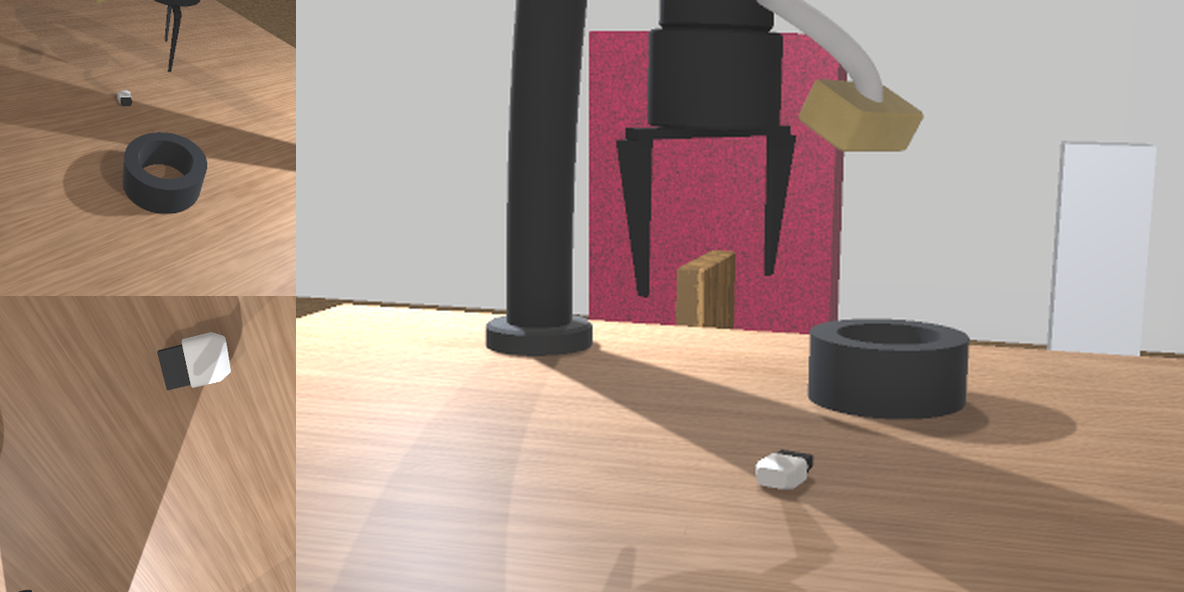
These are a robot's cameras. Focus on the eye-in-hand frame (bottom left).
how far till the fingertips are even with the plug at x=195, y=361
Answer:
88 mm
